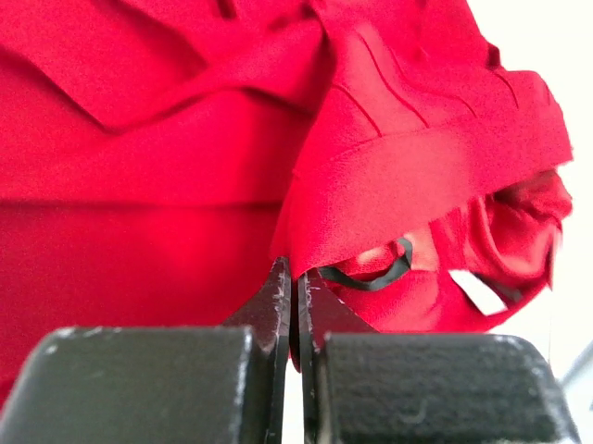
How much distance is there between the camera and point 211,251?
186 millimetres

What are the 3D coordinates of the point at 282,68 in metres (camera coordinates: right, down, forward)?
(-0.010, -0.087, 0.202)

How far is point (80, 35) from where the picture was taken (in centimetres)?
17.8

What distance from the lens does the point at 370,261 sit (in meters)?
0.189

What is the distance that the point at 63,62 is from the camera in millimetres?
173

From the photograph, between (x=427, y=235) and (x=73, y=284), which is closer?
(x=73, y=284)

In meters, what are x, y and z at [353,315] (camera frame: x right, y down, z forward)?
(0.013, 0.022, 0.088)

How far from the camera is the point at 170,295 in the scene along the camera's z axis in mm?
176

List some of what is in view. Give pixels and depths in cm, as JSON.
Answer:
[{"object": "skirt", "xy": [185, 139], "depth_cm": 18.4}]

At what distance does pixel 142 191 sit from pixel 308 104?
103 millimetres

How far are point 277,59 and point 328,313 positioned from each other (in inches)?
6.29

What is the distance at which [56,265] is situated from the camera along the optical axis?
16.0 cm

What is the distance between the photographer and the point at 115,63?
183 mm

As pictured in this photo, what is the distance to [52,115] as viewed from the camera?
169 mm

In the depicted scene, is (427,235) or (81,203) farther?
(427,235)

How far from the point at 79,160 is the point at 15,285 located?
0.198 ft

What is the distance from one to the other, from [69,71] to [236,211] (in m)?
0.105

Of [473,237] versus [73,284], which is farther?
[473,237]
